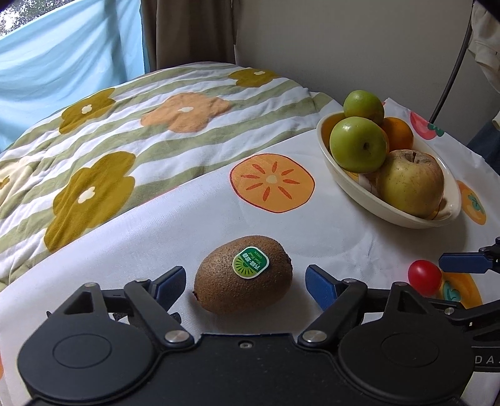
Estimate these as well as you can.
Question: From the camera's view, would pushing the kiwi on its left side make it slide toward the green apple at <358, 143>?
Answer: yes

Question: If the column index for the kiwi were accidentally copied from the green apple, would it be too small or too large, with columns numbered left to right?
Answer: too large

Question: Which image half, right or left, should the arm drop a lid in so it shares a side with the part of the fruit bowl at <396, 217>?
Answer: right

